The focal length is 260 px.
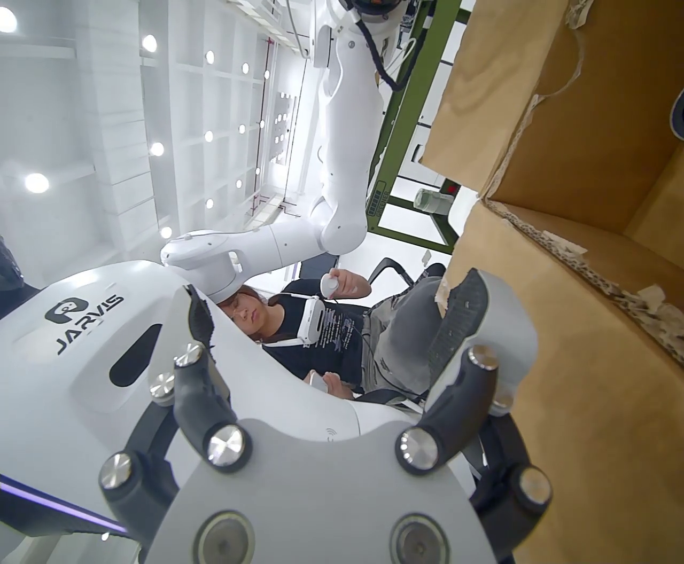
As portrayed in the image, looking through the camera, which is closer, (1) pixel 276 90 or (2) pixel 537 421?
(2) pixel 537 421

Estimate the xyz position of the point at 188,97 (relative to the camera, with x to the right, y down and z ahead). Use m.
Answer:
(-2.566, -3.121, 4.385)

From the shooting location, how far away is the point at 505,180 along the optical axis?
0.716ft

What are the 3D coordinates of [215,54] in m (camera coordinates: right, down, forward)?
(-2.200, -4.135, 4.583)

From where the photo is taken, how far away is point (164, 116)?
4103 millimetres

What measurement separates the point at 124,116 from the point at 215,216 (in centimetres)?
256.7

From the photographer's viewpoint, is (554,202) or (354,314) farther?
(354,314)

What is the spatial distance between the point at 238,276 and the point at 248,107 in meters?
6.786

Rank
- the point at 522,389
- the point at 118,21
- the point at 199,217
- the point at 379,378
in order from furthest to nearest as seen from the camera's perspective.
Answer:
the point at 199,217 → the point at 118,21 → the point at 379,378 → the point at 522,389

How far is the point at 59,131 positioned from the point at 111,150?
0.720 m

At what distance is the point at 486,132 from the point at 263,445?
1.001 ft

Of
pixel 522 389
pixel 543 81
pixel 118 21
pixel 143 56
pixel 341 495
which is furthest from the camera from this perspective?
pixel 143 56

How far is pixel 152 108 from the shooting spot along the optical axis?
4.024 meters

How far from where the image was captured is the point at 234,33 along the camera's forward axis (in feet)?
15.641

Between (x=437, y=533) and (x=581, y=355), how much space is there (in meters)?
0.122

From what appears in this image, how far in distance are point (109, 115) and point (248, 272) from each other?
4870 mm

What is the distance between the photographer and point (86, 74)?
9.964 ft

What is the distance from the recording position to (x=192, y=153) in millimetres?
4845

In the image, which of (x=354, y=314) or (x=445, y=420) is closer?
(x=445, y=420)

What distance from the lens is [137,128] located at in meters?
3.923

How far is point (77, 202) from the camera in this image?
11.465 feet

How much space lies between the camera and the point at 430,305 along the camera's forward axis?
64.4 centimetres

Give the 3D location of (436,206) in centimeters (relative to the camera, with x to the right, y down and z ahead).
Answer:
(41.3, -25.6, 98.5)
